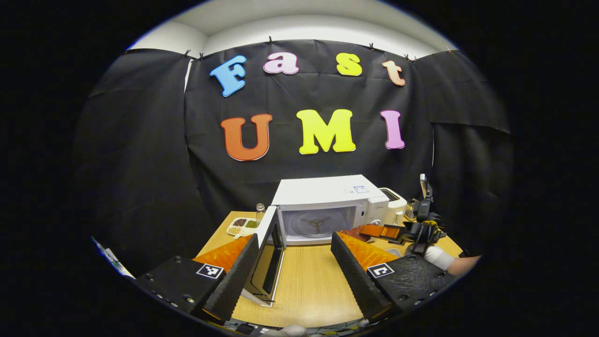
[request] Note to self: check how much farther the white microwave at <327, 205> is from the camera than the surface at <234, 248>. (Unit: mm) No need to be exact. Answer in a sentence.
[reply] Depth difference is 335 mm.
[request] Judging from the image, how far is the bottle at <260, 211> from the divided snack tray at <243, 225>, in mm? No need to be exact. Tell me briefly.
[reply] 237 mm or so.
[request] How far from the white microwave at <327, 205> is the surface at <326, 231>, in mm? No need to be exact. Answer in a sentence.
[reply] That's roughly 207 mm.
[request] 780 mm: is the bottle at <260, 211> farther than that from the camera? Return a boolean.
[reply] false
[request] Quick one: the surface at <244, 242> or the surface at <188, 248>, which is farther out from the camera? Answer in a sentence.
[reply] That's the surface at <188, 248>.
[request] What's the camera's distance to the divided snack tray at <243, 225>, in mm? No need to be exact. Answer in a sentence.
[reply] It's about 656 mm away.
[request] Depth to the surface at <252, 230>, please. (Unit: mm) No need to be exact. Tell me briefly.
[reply] Estimated at 626 mm.
[request] The surface at <383, 110> closer than the surface at <250, 264>? Return a boolean.
[reply] false
